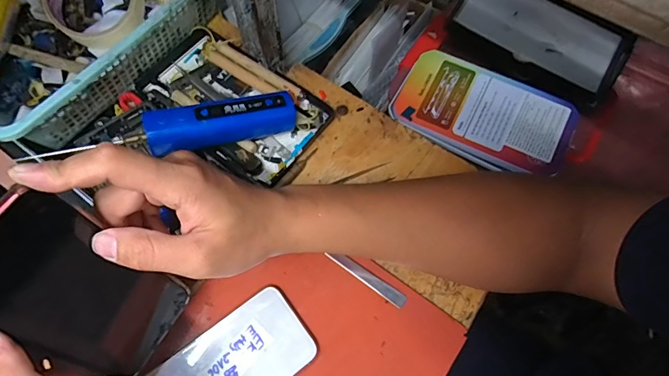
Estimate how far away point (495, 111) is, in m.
0.427
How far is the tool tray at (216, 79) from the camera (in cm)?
41.5
